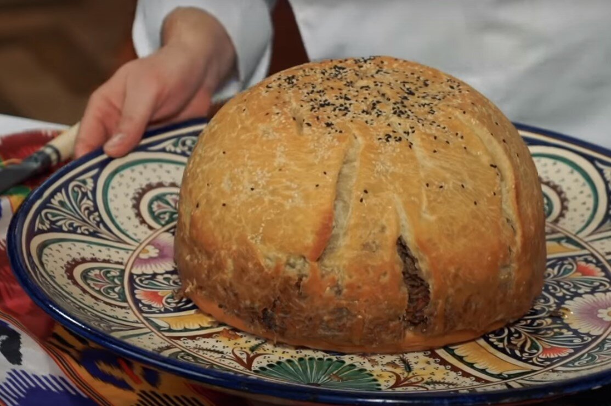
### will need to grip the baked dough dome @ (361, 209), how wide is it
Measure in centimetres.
About 24.5 centimetres.

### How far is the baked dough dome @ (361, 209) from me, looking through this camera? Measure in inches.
I'd say 29.0 inches.

